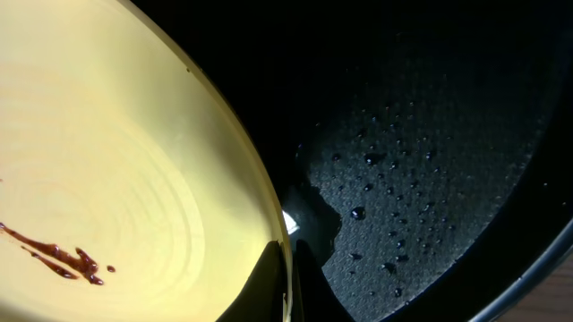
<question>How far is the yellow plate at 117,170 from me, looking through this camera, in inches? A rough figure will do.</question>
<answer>4</answer>
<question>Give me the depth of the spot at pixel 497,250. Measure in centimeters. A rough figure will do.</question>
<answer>13</answer>
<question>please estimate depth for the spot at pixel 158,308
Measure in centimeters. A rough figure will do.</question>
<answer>14</answer>
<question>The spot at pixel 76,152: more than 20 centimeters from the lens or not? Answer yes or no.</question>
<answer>No</answer>
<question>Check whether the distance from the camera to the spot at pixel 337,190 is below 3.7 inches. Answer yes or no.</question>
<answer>No</answer>
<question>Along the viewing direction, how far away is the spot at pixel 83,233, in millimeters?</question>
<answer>122</answer>
